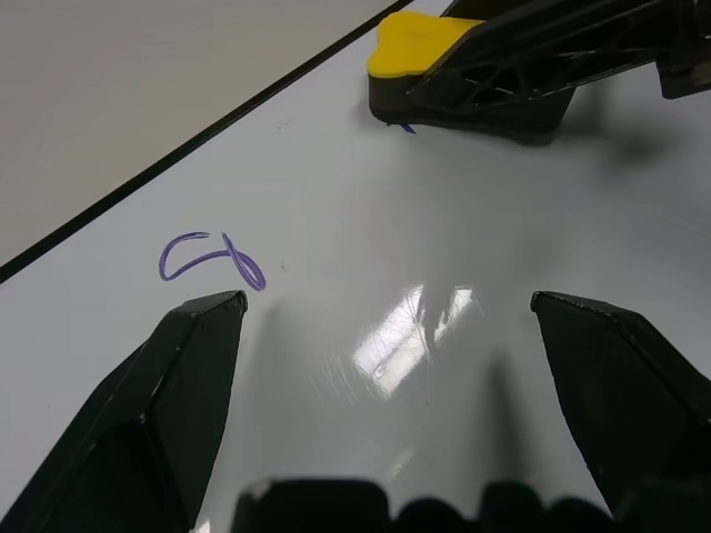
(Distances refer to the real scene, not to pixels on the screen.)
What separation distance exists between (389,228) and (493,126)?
0.200 feet

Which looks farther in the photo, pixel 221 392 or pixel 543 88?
pixel 543 88

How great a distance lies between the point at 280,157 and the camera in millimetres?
160

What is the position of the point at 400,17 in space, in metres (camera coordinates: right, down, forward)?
(0.016, -0.091, 0.156)

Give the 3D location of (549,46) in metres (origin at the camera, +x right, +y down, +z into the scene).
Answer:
(0.051, -0.059, 0.114)

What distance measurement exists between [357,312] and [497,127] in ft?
0.303

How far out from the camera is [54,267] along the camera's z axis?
13.6cm

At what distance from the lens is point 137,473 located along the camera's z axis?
0.201ft

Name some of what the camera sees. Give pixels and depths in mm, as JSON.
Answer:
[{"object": "tiny purple stroke", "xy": [403, 129], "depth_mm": 167}, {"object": "eraser", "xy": [417, 44], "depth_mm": 148}]

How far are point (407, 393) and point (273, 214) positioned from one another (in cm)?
7.2

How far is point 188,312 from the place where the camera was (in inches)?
3.07

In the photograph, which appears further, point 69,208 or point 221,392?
point 69,208

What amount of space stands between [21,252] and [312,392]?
0.359 feet

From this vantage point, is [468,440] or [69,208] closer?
[468,440]

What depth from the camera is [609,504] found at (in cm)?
7.3

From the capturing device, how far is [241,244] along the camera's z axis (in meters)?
0.140

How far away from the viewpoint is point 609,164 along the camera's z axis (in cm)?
15.6

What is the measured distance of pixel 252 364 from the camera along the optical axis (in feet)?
0.396
